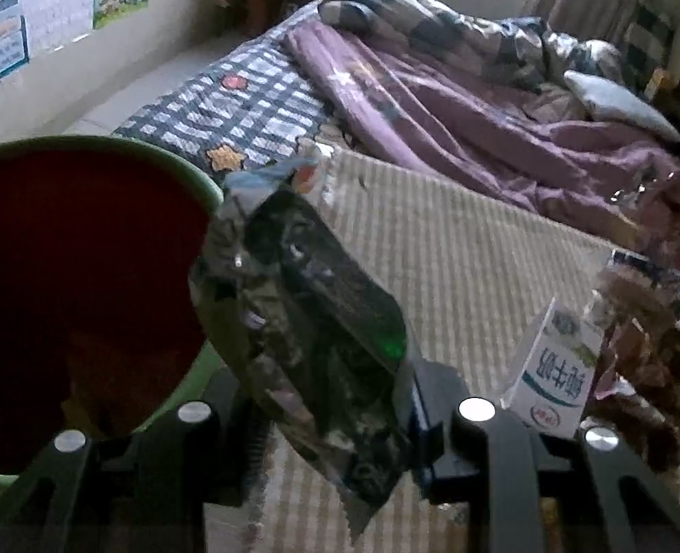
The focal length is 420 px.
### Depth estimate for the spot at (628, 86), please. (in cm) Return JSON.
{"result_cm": 141.8}

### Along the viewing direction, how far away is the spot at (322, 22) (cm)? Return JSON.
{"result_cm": 142.2}

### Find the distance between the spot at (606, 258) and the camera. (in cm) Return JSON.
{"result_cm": 39.9}

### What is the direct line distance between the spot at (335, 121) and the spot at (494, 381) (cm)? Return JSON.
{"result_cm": 96.9}

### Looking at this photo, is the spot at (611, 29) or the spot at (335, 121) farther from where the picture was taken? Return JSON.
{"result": "spot at (611, 29)"}

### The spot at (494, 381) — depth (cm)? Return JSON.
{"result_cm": 27.2}

